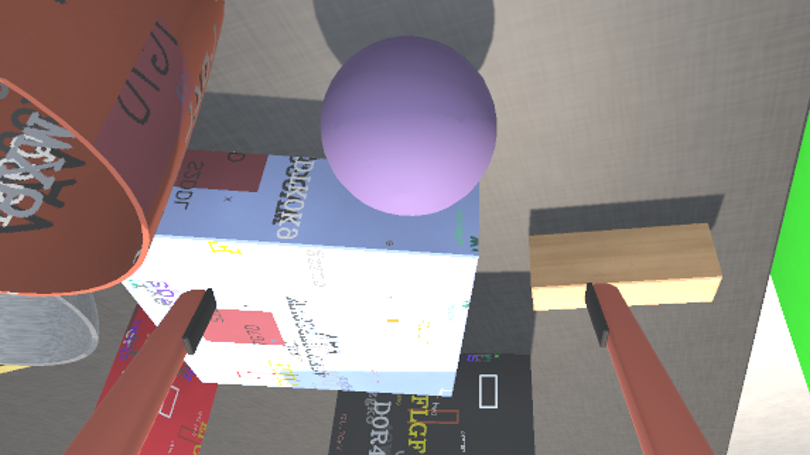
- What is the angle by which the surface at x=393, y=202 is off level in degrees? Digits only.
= 13
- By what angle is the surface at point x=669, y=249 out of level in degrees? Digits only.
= 90
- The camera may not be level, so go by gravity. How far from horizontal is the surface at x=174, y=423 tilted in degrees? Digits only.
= 90
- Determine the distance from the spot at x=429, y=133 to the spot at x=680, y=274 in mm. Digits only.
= 151
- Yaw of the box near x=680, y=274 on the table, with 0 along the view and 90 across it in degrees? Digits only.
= 73
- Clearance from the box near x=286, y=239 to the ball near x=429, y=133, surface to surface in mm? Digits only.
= 20
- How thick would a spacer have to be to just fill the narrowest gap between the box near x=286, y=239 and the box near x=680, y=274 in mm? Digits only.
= 29
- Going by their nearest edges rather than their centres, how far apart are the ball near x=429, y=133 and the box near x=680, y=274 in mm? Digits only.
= 81
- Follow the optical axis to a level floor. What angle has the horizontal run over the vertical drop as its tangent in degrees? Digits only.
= 54
